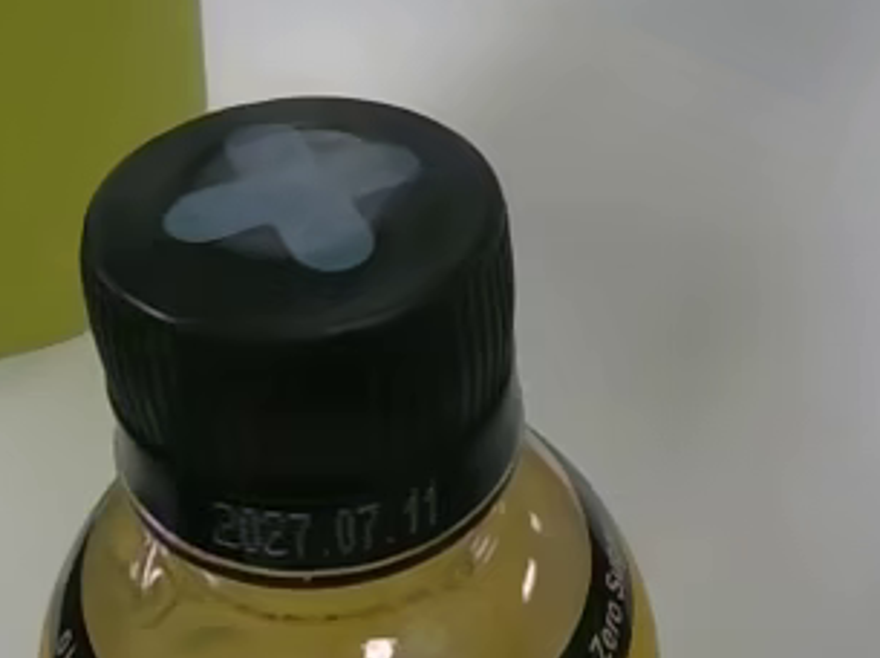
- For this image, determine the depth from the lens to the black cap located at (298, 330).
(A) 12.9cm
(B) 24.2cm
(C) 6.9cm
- C
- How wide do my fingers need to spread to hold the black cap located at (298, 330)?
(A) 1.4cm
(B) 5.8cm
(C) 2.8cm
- C
